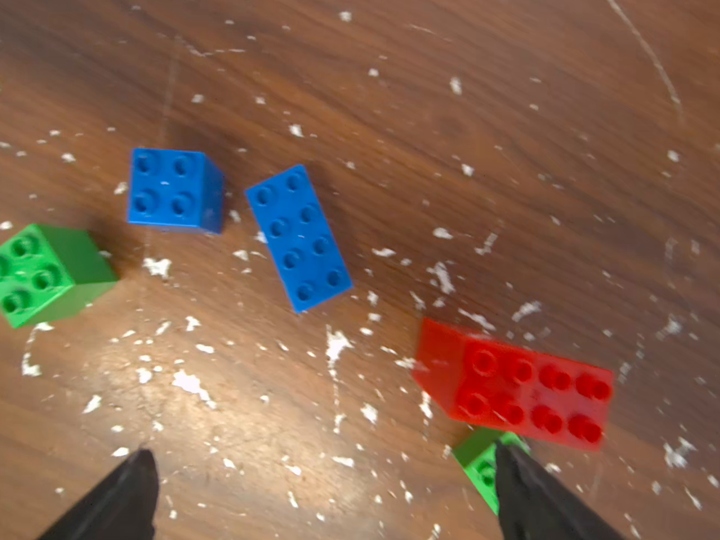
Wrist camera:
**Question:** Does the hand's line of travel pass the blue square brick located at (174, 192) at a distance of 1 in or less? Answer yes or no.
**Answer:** no

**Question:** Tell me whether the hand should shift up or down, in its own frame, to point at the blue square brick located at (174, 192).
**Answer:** In the gripper's own frame, pointing straight at the blue square brick located at (174, 192) requires the gripper to move up.

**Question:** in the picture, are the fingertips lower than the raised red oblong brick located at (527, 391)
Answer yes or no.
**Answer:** Yes.

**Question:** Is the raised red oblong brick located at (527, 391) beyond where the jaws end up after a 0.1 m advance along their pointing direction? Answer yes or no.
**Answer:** no

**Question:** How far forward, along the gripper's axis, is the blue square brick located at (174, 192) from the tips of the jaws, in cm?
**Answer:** 10.0 cm.

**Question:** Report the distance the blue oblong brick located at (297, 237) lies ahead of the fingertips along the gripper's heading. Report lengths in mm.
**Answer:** About 110 mm along the axis.

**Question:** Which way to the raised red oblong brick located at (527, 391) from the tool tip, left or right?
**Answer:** Right, no doubt.

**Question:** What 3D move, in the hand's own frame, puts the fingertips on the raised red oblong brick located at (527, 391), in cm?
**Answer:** Go 8.3 cm right, 2.2 cm down and 5.0 cm forward.

